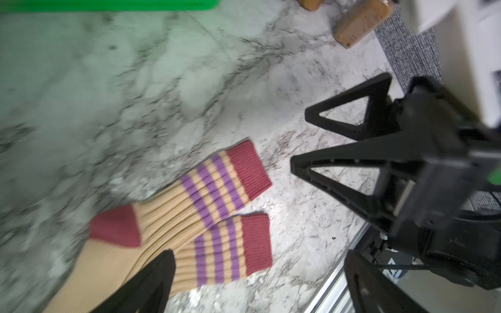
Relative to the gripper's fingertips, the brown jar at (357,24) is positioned 0.168 m right, 0.144 m up and 0.291 m forward.
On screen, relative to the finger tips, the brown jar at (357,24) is higher.
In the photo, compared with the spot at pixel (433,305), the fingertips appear higher.
